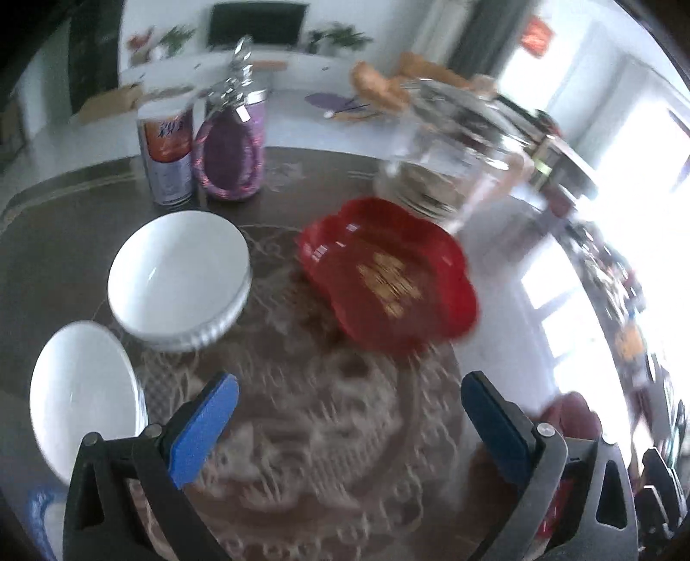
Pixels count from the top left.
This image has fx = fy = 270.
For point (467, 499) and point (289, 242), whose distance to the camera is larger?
point (289, 242)
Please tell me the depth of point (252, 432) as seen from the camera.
0.169 meters or so.
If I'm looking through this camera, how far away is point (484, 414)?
Around 0.085 meters.
